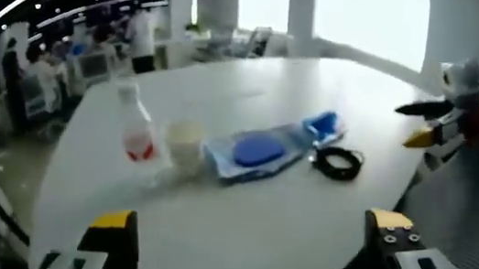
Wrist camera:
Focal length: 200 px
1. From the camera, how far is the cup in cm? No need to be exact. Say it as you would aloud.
Thirty-two centimetres.
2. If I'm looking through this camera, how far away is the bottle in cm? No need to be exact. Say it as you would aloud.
Twenty-five centimetres.
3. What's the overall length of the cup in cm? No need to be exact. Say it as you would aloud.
Ten centimetres.
